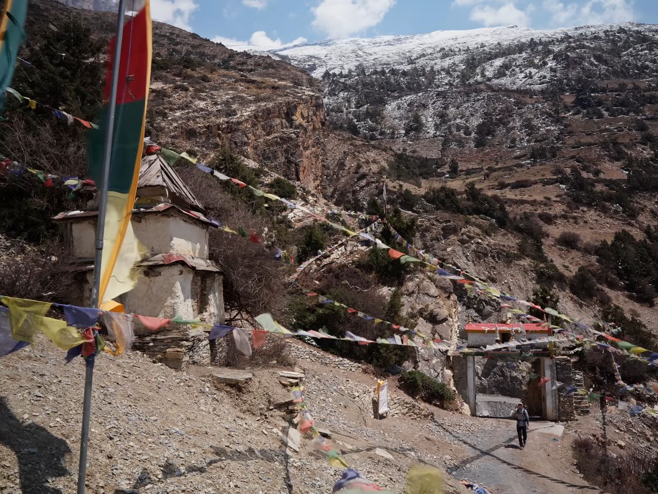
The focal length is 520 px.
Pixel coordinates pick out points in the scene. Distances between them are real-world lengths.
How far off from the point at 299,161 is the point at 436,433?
31863 millimetres

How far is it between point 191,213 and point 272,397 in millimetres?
4639

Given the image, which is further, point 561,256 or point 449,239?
point 561,256

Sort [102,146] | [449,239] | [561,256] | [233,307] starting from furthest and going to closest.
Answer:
1. [561,256]
2. [449,239]
3. [233,307]
4. [102,146]

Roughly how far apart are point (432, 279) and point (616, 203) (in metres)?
37.7

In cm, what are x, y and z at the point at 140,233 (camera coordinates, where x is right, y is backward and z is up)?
(-420, -1169, 30)

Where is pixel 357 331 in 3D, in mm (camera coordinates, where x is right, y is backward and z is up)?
(1094, -19816, -3255)

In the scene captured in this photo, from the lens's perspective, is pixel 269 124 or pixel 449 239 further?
pixel 269 124

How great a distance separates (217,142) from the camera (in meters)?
39.3

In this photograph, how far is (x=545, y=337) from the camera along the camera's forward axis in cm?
2202

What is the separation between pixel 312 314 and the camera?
19.3 m

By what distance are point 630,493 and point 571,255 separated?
33.6 metres

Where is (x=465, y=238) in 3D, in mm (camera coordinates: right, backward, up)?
(9674, -36269, 603)

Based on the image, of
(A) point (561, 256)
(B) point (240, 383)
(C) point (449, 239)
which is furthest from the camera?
(A) point (561, 256)

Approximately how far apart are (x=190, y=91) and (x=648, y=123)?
66146 mm

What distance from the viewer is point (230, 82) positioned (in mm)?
48749

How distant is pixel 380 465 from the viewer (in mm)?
9563

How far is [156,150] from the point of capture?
27.7ft

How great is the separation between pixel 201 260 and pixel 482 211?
38.9 meters

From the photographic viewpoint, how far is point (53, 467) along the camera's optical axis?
212 inches

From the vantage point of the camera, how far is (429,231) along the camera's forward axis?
36276 mm

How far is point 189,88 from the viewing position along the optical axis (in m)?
44.7

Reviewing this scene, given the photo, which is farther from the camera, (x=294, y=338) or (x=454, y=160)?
(x=454, y=160)
